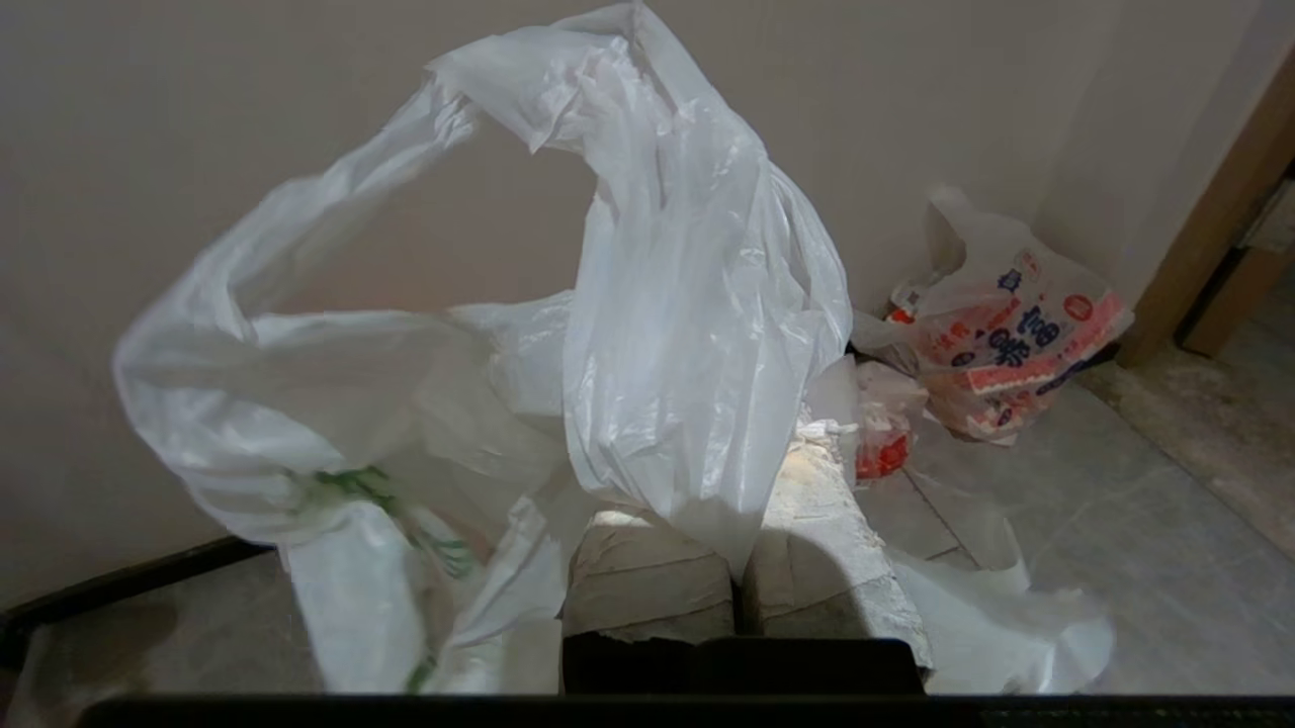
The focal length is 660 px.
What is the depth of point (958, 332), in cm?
93.4
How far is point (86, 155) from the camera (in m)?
0.559
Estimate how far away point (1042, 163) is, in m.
0.981
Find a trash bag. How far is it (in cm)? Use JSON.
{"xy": [991, 332], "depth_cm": 91.3}
